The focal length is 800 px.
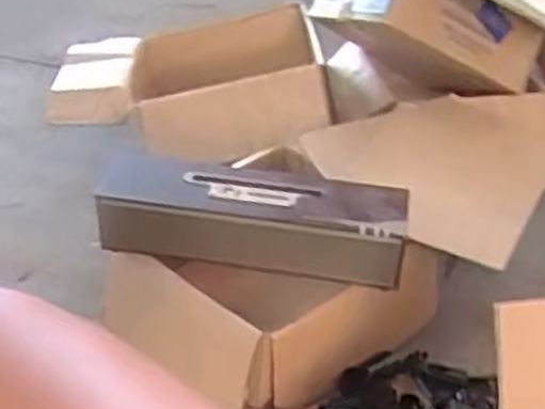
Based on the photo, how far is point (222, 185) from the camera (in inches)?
39.61

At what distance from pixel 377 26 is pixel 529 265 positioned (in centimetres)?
48.0

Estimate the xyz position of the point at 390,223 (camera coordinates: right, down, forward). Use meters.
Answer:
(0.140, 0.023, 0.948)

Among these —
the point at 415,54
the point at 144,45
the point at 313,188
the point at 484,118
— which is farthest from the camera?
the point at 144,45

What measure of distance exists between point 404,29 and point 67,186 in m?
0.642

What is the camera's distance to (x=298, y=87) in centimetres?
136.2

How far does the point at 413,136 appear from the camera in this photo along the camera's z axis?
3.959 feet

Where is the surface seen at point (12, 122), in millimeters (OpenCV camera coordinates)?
(-527, -166, 1616)

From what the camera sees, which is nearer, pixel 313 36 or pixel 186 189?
pixel 186 189

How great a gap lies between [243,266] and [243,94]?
478 millimetres

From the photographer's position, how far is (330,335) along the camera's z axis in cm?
102.8

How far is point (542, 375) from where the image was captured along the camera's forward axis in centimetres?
75.2

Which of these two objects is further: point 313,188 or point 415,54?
point 415,54

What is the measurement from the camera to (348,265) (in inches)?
37.90

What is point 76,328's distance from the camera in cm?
31.7

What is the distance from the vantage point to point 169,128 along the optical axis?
4.669 ft

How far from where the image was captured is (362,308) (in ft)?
3.296

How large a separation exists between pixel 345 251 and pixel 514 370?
10.52 inches

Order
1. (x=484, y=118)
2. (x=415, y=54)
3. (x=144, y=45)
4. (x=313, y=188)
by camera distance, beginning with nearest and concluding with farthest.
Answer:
1. (x=313, y=188)
2. (x=484, y=118)
3. (x=415, y=54)
4. (x=144, y=45)

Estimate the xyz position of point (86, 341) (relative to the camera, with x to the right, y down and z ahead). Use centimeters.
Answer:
(-7.2, 5.3, 31.1)

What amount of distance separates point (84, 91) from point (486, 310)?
0.825 m

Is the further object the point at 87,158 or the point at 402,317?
the point at 87,158

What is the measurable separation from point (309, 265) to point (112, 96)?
0.633 m
